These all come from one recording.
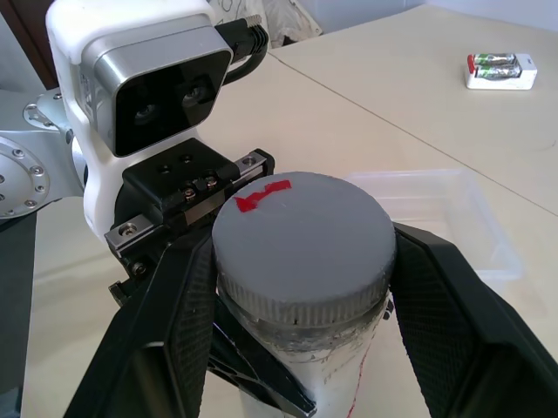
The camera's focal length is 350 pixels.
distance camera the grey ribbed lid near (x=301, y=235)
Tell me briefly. 8.6 centimeters or so.
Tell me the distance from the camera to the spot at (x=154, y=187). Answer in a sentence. Its depth is about 12.3 centimeters.
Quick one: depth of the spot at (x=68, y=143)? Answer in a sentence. The depth is 17.0 centimeters.
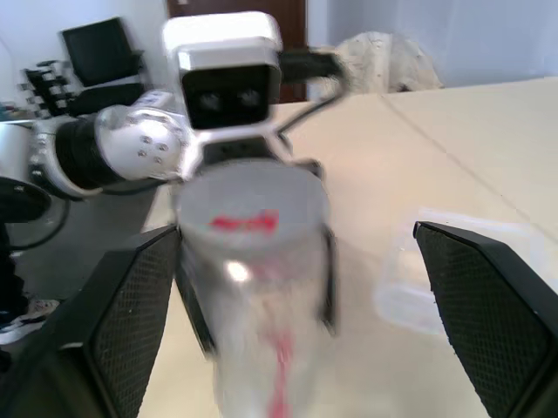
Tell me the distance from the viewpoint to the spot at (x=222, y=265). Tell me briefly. Roughly 9.6 centimeters.
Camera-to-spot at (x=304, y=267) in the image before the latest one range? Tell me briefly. About 7.9 centimeters from the camera.
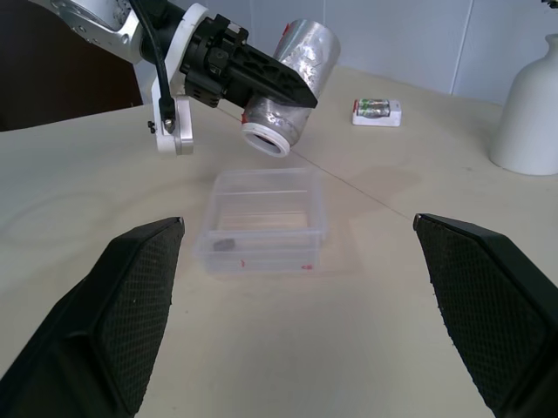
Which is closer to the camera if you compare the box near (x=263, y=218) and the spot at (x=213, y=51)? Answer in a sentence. It's the spot at (x=213, y=51).
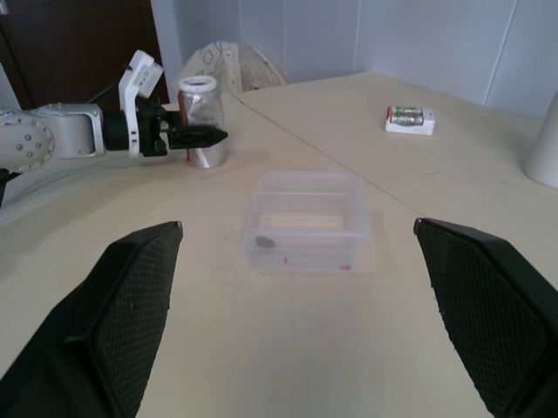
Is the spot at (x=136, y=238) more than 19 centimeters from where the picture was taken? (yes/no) no
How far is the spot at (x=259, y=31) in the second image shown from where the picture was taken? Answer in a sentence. The depth is 13.9 centimeters.
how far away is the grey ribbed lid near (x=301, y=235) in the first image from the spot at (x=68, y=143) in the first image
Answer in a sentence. It's about 14.2 centimeters.
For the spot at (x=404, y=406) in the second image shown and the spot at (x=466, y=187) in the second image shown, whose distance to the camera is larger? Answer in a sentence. The farther one is the spot at (x=466, y=187) in the second image shown.
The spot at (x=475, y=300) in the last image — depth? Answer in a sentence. It's about 7.4 centimeters away.
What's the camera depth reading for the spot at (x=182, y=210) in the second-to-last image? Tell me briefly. Somewhere near 35.8 centimeters.
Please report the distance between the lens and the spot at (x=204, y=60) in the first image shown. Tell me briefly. 10.4 centimeters from the camera.
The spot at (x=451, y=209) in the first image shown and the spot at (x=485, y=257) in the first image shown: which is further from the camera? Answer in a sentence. It would be the spot at (x=451, y=209) in the first image shown.
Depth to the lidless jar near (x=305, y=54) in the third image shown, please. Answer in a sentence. I'd estimate 28.0 centimeters.
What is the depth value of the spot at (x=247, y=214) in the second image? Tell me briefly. Estimated at 10.2 centimeters.
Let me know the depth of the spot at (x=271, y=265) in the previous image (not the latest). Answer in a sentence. It's about 28.0 centimeters away.
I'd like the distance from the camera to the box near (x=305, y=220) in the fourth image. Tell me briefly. Somewhere near 35.2 centimeters.
